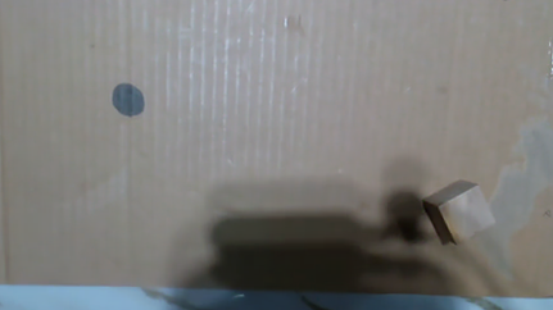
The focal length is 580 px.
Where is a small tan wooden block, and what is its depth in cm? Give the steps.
Pixel: (458, 210)
Endpoints: (446, 186), (472, 236)
Size in pixels = √((472 − 446)² + (236 − 186)²) = 56 px
True size ≈ 3.9 cm
Depth = focal length × true size ÷ size in pixels = 580 × 3.9 ÷ 56 = 40.4 cm
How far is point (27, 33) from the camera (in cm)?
38.8
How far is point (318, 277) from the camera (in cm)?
42.2
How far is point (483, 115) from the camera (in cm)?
40.2
